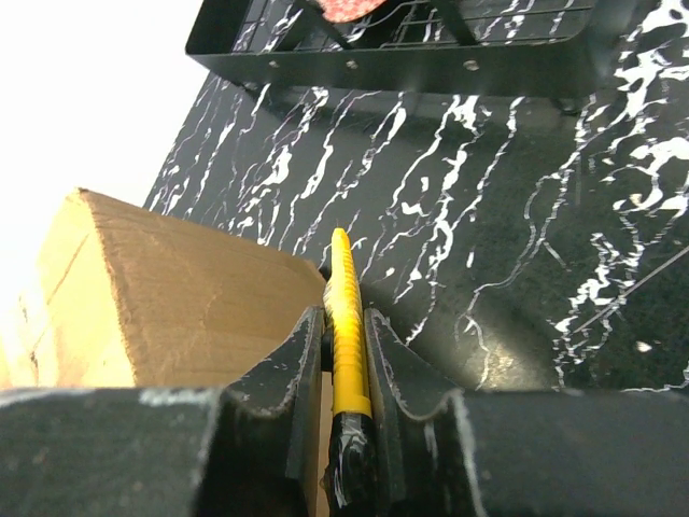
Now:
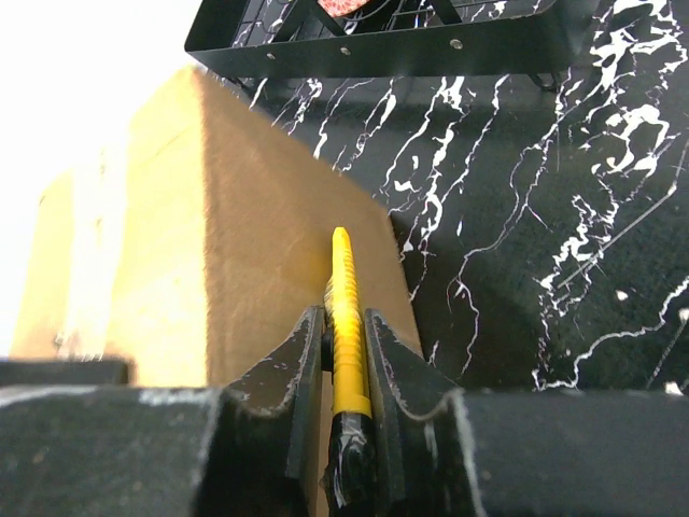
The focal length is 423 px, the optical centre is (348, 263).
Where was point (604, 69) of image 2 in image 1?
[630, 95]
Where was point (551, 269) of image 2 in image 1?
[568, 312]
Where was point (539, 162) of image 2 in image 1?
[557, 193]
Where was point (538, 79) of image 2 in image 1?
[559, 103]
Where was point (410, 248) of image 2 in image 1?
[418, 276]
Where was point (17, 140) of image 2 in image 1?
[16, 143]
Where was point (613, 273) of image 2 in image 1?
[634, 321]
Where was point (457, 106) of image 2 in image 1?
[470, 125]
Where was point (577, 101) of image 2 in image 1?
[600, 129]
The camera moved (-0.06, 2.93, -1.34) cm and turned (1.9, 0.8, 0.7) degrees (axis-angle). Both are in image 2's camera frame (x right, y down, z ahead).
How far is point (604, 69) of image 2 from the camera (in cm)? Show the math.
Same point in image 1: (630, 95)
Lens distortion: small
Corrected for the turn = (630, 95) rotated by (-1.9, -0.8, -0.7) degrees = (616, 109)
Disparity in y = 109 - 69 = 40 px
Pixels from centre = 109 - 263 = -154 px
Depth = (focal length * move down - pixels from centre * move ahead) / disparity = (423 * 2.93 - (-154) * (-1.34)) / 40 = (1239.39 - 206.36) / 40 = 1033.03 / 40 = 25.8 cm
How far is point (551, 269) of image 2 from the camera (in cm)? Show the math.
Same point in image 1: (568, 312)
Lens distortion: small
Corrected for the turn = (568, 312) rotated by (-1.9, -0.8, -0.7) degrees = (562, 323)
Disparity in y = 323 - 269 = 54 px
Pixels from centre = 323 - 263 = 60 px
Depth = (focal length * move down - pixels from centre * move ahead) / disparity = (423 * 2.93 - 60 * (-1.34)) / 54 = (1239.39 - (-80.4)) / 54 = 1319.79 / 54 = 24.4 cm
